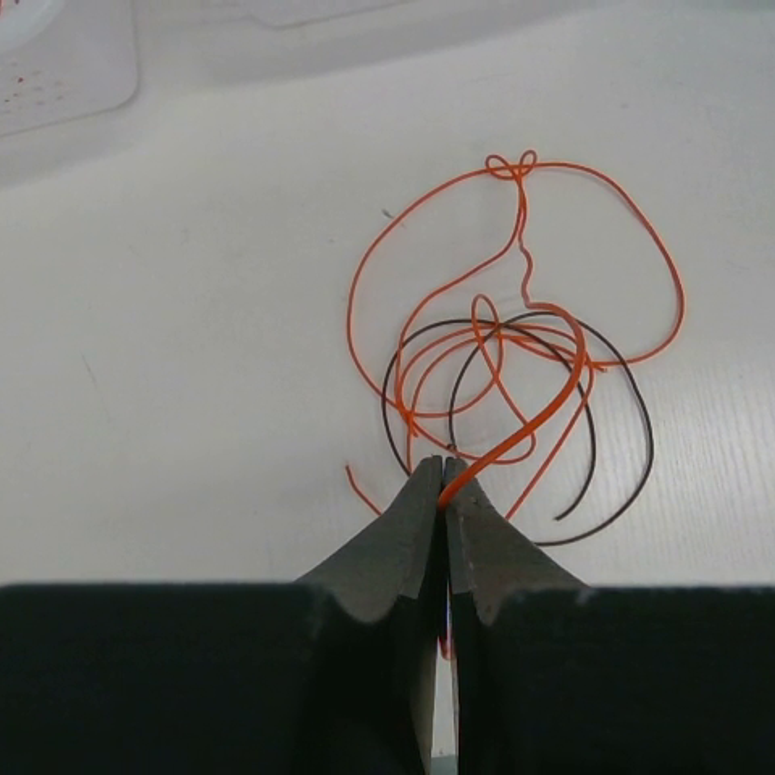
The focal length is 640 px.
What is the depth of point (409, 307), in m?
0.33
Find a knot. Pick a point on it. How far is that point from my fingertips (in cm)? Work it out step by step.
Where the fingertips would meet: at (443, 470), depth ~ 14.9 cm
Knot: at (504, 170), depth ~ 33.0 cm
Forward = object depth - fingertip depth = 33.0 - 14.9 = 18.1 cm
Right of the fingertips ~ 3.0 cm
Down from the fingertips ~ -13.6 cm
Total distance = sqrt(forward**2 + right**2 + down**2) = sqrt(18.1**2 + 3.0**2 + (-13.6)**2) = 22.8 cm
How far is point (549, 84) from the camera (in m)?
0.33
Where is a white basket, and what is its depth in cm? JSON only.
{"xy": [37, 63], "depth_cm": 28.3}
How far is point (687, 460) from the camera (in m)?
0.30
